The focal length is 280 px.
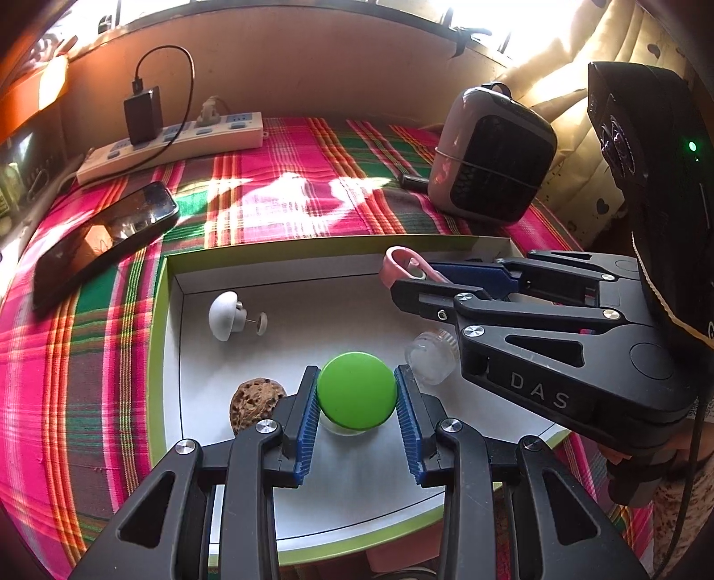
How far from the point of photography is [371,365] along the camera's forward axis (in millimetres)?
109

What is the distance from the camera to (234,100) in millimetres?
314

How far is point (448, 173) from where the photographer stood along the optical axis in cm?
21.4

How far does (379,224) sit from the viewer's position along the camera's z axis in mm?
222

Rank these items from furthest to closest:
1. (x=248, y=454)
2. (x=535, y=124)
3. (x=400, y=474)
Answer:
(x=535, y=124)
(x=400, y=474)
(x=248, y=454)

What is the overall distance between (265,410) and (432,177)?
0.775 feet

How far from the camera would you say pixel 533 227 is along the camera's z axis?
0.302 meters

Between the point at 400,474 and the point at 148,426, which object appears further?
the point at 400,474

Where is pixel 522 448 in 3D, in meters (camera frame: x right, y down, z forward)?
(0.049, 0.043, 0.063)

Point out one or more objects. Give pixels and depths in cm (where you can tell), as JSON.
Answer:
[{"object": "white tray", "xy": [175, 312], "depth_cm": 12.9}, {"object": "plaid-covered worktop", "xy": [112, 339]}, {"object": "walnut", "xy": [257, 402], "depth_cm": 10.0}, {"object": "green-lidded jar", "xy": [357, 391], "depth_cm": 10.3}]

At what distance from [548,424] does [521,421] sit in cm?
2.8

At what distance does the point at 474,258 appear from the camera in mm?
199

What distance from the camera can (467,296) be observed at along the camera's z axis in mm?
107

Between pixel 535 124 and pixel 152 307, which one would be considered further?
pixel 535 124

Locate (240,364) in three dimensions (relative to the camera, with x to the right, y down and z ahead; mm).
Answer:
(-61, 32, 132)

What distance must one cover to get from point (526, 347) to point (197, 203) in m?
0.246

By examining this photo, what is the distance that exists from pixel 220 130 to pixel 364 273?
245 millimetres

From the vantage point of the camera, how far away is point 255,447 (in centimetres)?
6.8
